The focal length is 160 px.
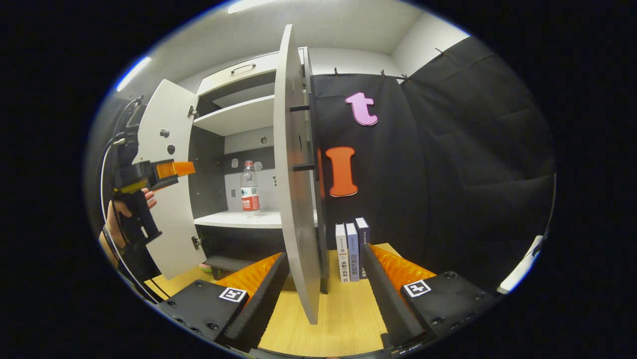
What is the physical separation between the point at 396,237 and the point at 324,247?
0.693m

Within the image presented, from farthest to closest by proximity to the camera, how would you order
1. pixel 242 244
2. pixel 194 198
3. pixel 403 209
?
pixel 403 209, pixel 242 244, pixel 194 198

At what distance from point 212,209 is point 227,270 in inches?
13.79

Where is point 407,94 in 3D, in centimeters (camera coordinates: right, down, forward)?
(67.1, -76.1, 90.4)

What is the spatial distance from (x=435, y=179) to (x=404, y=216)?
13.24 inches

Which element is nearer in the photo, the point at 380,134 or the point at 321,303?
the point at 321,303

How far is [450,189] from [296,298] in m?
0.997

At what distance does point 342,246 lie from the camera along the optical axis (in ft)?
1.820

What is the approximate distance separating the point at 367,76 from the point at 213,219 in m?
1.409

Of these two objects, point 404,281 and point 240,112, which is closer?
point 404,281

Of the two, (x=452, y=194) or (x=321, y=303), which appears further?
(x=452, y=194)

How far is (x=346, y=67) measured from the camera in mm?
1024

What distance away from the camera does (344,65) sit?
1.028 m

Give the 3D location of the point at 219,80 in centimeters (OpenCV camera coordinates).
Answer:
(-44.4, -51.7, 45.9)

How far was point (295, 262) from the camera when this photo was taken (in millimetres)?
188

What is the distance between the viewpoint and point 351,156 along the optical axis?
0.919 meters

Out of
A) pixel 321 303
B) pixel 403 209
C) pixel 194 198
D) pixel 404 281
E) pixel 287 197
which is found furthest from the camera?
pixel 403 209

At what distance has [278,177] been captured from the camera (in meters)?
0.188

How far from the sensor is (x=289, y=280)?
0.556 metres

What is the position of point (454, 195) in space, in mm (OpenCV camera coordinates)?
(782, 82, 680)

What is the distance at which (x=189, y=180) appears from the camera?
49.5 centimetres

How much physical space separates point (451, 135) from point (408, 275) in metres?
0.997

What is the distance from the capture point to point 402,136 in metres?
0.895
